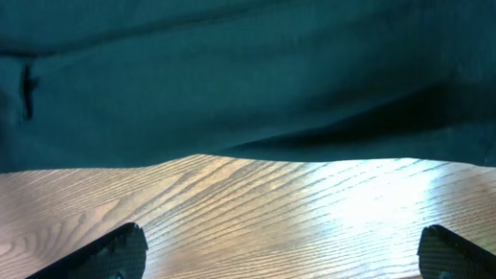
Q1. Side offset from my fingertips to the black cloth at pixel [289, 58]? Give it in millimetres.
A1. 5 to the right

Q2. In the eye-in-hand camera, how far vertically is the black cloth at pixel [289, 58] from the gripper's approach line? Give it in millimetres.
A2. 20 up

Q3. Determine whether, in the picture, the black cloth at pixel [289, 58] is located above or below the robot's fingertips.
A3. above

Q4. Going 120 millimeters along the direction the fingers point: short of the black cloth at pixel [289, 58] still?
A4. yes

